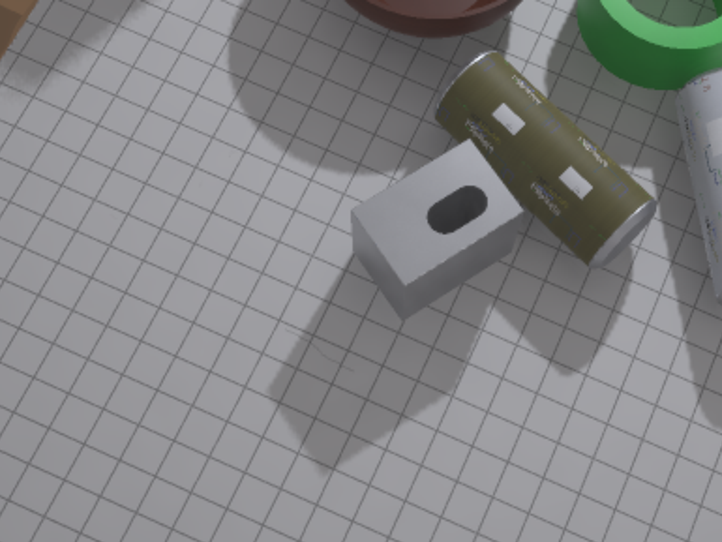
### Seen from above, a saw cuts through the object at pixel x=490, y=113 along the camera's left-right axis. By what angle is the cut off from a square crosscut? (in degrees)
40 degrees

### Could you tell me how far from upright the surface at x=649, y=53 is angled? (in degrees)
1 degree

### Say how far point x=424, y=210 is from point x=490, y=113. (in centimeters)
7 cm

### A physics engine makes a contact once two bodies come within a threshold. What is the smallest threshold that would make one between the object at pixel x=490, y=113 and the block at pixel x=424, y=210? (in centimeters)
1 cm

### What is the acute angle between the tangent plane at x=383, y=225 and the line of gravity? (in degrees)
90 degrees

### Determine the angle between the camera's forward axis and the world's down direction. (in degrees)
20 degrees

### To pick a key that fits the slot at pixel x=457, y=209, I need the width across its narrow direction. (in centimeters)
2 cm

